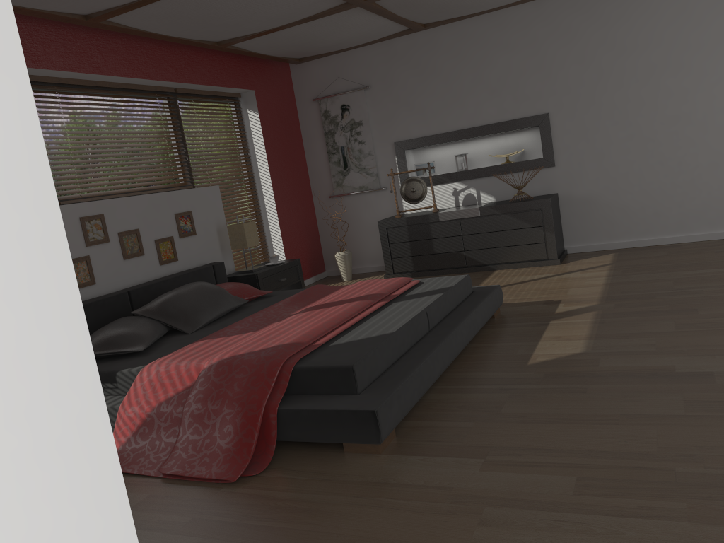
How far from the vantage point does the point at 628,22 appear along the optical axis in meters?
5.55

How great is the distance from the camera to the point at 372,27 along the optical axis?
559 centimetres

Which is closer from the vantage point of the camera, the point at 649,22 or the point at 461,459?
the point at 461,459

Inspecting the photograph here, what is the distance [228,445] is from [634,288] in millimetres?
3077

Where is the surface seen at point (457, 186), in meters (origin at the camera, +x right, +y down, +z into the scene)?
(0.98, -0.88, 6.49)

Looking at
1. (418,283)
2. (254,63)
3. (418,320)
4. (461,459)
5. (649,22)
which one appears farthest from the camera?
(254,63)

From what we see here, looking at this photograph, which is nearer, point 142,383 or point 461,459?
point 461,459

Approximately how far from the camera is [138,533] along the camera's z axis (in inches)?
83.7

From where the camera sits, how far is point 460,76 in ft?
20.5

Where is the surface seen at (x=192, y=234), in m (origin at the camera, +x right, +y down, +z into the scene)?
(-1.39, -0.31, 5.15)

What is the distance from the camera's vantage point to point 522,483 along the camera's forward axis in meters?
2.03

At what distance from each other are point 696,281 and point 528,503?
2979 mm

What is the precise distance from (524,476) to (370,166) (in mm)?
5111

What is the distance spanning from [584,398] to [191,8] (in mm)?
3445

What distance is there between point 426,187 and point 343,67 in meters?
1.65

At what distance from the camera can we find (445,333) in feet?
10.8

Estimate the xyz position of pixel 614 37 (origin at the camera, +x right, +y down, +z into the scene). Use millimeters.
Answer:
(2265, -2094, 5619)

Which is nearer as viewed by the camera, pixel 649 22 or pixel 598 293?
pixel 598 293

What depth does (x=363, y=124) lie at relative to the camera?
22.2 feet

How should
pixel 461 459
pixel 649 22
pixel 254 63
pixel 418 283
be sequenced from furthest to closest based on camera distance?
pixel 254 63
pixel 649 22
pixel 418 283
pixel 461 459

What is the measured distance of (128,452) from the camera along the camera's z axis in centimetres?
276

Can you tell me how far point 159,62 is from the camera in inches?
202

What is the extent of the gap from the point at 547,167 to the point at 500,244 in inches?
36.6
